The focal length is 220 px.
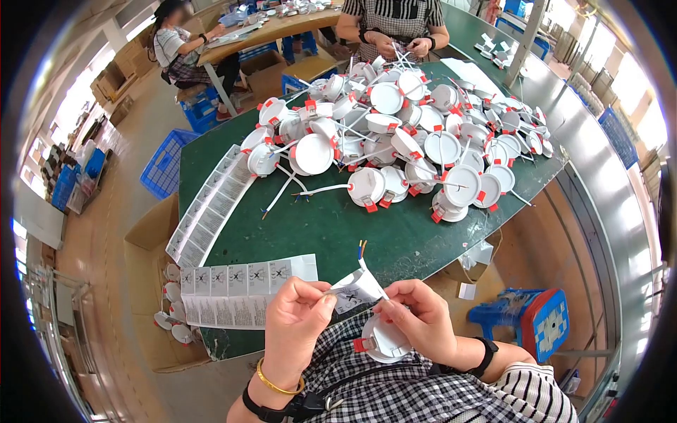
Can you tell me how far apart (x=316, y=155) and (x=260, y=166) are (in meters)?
0.12

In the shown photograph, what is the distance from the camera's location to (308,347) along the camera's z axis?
18.7 cm

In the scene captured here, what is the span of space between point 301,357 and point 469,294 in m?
1.14

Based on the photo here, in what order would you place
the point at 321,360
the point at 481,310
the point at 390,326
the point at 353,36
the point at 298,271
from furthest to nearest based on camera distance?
the point at 481,310, the point at 353,36, the point at 321,360, the point at 298,271, the point at 390,326

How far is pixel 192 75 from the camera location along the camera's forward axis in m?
1.03

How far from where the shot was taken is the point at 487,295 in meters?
0.99

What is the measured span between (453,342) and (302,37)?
2779 mm

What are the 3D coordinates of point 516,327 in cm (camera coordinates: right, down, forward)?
(70.3, 47.3, 58.6)

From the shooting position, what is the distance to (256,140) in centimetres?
40.0

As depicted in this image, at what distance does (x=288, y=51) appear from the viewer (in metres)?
1.80

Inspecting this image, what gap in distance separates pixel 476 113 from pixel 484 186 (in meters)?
0.25

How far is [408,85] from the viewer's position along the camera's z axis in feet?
1.34

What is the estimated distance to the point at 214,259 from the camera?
14.36 inches

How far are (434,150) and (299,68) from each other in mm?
1202

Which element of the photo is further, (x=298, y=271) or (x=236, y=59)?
(x=236, y=59)

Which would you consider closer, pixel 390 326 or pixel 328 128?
pixel 390 326

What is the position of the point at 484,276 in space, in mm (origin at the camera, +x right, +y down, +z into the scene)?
(818, 379, 1045)

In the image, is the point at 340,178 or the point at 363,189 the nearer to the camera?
the point at 363,189

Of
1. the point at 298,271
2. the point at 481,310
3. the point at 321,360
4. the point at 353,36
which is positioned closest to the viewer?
the point at 298,271

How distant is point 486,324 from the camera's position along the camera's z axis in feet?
2.63

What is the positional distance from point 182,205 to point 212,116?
1.35 meters

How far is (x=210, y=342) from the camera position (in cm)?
29.3

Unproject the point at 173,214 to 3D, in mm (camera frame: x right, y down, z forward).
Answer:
(-559, 8, 535)
